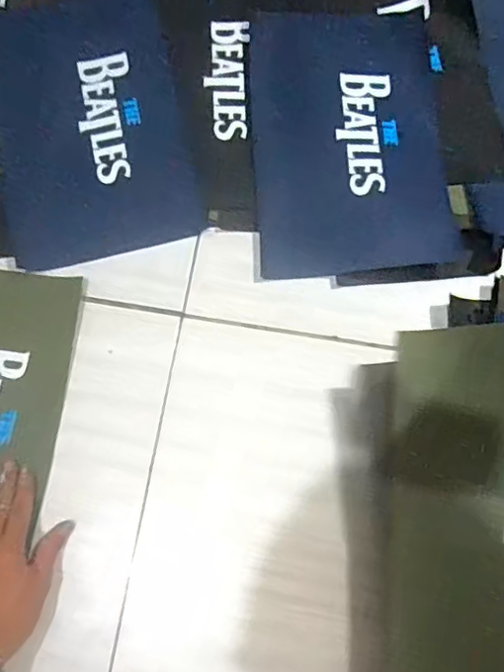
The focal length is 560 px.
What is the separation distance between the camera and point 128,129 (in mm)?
647

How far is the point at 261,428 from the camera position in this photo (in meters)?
0.572

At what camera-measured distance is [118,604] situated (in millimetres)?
497

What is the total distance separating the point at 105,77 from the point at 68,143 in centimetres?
9.5

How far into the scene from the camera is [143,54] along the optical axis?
676 millimetres

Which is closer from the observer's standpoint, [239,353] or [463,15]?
[239,353]

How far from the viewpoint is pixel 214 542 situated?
1.782 feet

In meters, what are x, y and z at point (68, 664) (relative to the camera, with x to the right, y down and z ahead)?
(-0.165, 0.295, 0.475)

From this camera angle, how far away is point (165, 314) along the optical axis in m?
0.583

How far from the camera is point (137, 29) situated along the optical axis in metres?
0.691

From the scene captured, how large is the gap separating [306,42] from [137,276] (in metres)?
0.345

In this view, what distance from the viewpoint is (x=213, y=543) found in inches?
21.36

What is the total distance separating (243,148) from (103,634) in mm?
518

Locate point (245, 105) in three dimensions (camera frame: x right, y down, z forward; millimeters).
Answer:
(-8, -259, 657)

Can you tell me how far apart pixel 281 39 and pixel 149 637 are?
2.175 feet

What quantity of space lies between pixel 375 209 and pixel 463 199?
97mm

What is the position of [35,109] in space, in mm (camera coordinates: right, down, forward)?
(-247, -255, 653)

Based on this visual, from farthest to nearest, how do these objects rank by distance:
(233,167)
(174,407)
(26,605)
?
(233,167) > (174,407) > (26,605)

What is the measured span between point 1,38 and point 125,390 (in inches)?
18.11

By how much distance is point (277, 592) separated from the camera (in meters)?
0.502

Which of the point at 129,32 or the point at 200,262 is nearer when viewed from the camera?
the point at 200,262

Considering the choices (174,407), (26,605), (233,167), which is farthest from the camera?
(233,167)
